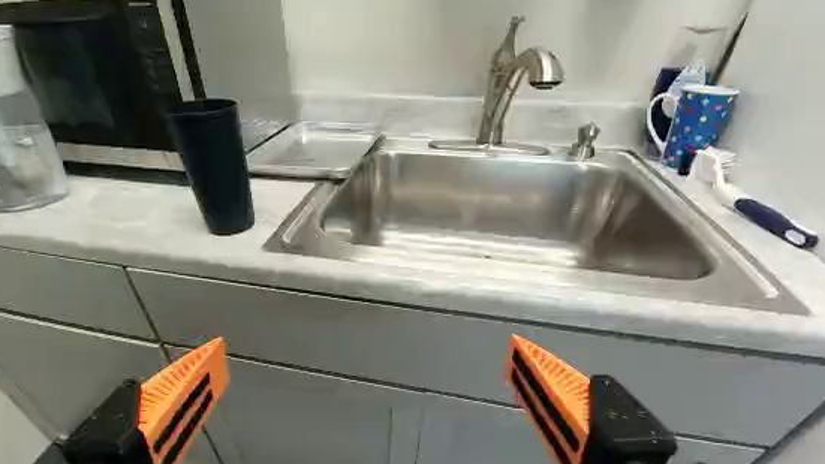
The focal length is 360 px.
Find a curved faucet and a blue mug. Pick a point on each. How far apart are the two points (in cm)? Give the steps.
Curved faucet: at (506, 89), depth ~ 68.5 cm
Blue mug: at (698, 118), depth ~ 64.0 cm
Difference in the image plane ~ 34.5 cm
Depth difference = 68.5 - 64.0 = 4.5 cm
Straight-line distance = sqrt(difference in the image plane**2 + depth difference**2) = sqrt(34.5**2 + 4.5**2) = 34.8 cm
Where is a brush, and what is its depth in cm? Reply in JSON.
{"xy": [758, 204], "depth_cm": 51.8}
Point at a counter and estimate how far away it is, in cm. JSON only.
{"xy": [96, 226], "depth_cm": 54.1}
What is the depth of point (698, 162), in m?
0.654
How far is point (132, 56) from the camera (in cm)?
53.4
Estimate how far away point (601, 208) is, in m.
0.745
